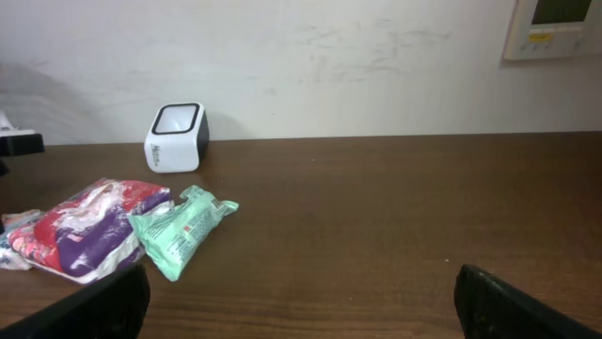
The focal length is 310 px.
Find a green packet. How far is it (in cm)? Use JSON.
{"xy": [172, 232], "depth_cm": 32.1}
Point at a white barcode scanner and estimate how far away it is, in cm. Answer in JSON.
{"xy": [176, 142], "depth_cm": 50.7}
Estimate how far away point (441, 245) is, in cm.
34.7
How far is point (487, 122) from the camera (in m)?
0.602
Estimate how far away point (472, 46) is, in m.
0.535
